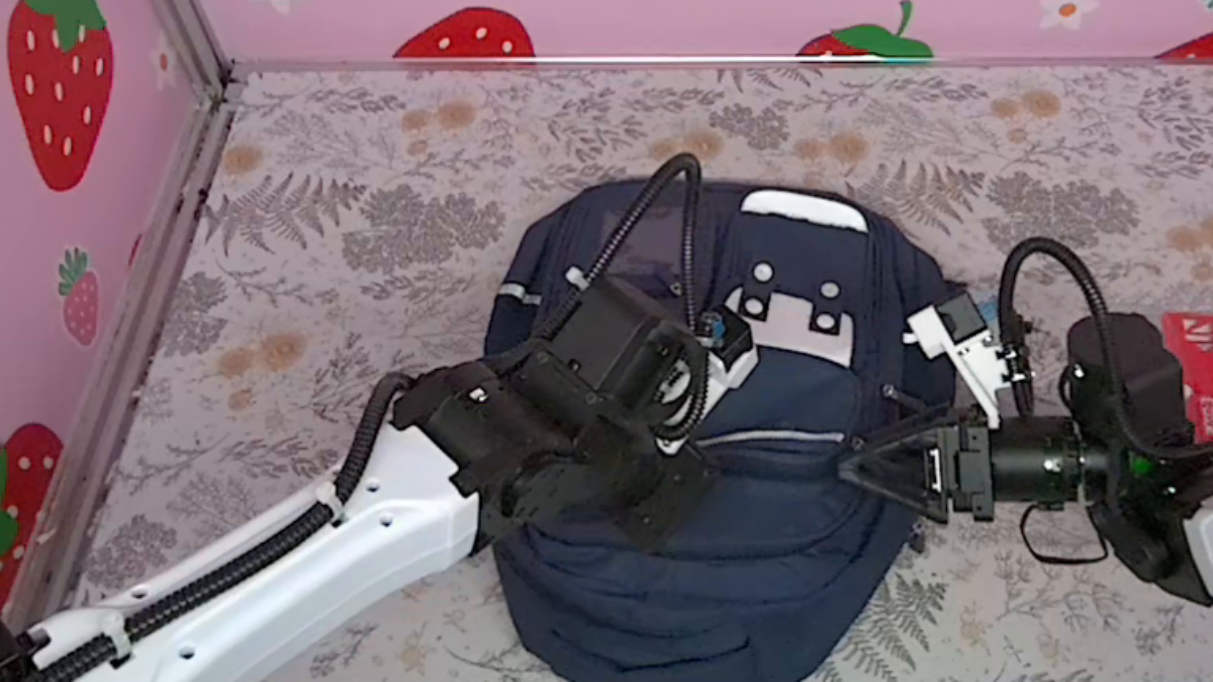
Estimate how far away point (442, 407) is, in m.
0.566
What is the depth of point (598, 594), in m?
0.790
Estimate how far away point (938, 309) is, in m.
0.789
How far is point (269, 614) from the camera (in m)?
0.468
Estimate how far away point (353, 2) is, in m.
1.217
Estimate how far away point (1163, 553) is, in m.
0.678
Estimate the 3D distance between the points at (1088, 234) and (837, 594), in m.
0.470
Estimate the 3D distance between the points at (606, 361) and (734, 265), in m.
0.381
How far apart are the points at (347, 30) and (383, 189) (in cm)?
20.9
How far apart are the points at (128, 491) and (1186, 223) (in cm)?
97.6
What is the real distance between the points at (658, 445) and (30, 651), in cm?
35.7
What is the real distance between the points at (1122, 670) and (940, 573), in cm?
14.3
